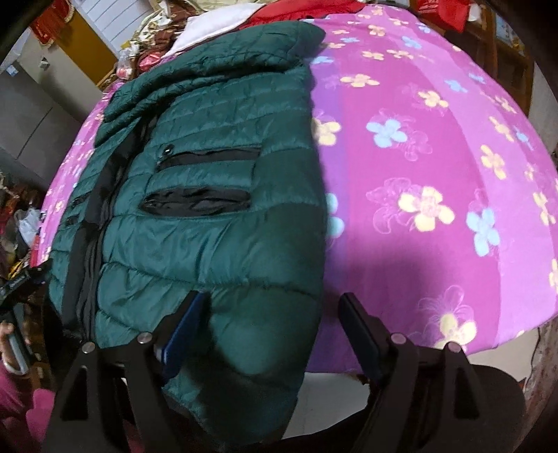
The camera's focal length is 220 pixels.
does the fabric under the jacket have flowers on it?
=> Yes, it's floral.
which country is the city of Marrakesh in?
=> Marrakesh is in Morocco.
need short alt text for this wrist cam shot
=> A dark green quilted jacket laid out on a purple floral cover, seen from above a gripper.
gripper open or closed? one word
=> Open
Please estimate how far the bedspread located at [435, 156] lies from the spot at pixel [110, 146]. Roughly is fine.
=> approximately 46 centimeters
